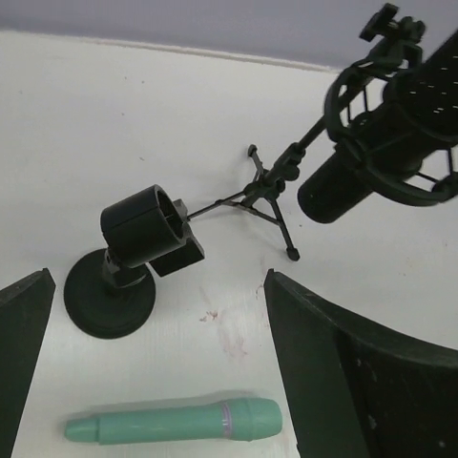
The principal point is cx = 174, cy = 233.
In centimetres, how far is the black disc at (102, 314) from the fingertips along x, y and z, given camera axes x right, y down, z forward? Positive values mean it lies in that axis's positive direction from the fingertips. [-7.7, 7.5, 28.6]
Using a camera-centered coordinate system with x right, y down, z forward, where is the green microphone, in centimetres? [7.7, 20.2, 40.3]
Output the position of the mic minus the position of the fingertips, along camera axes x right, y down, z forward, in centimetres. [13.6, -8.2, 4.1]
